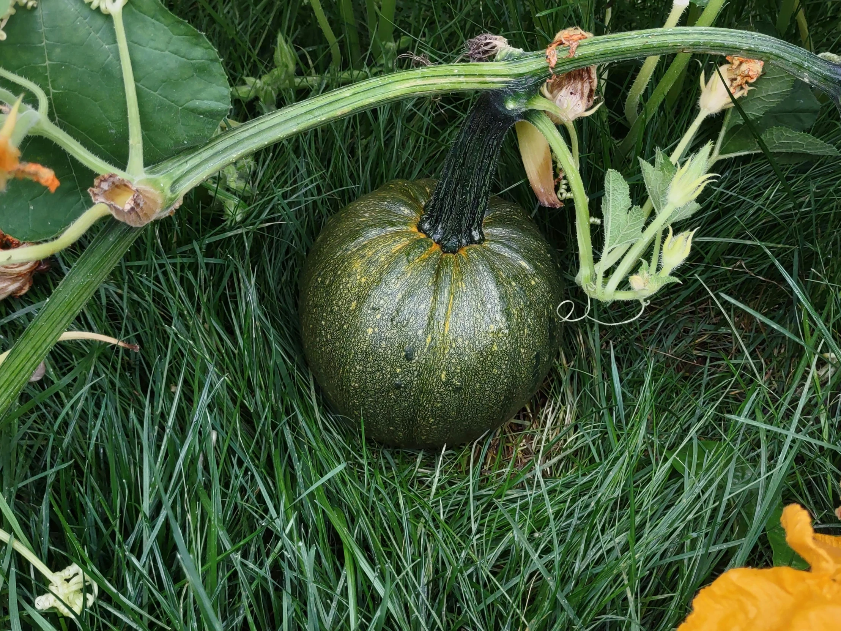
Check whether the distance from the camera to the green pumpkin near x=429, y=317 is below 0.4 metres.
No.
Where along the depth axis is the yellow flower petal near x=537, y=164, counting from the camera? I need it in m.
Approximately 0.822 metres.
Guess how far the spot at pixel x=326, y=363 is from the lens. I need it in m.
Approximately 0.854 metres.
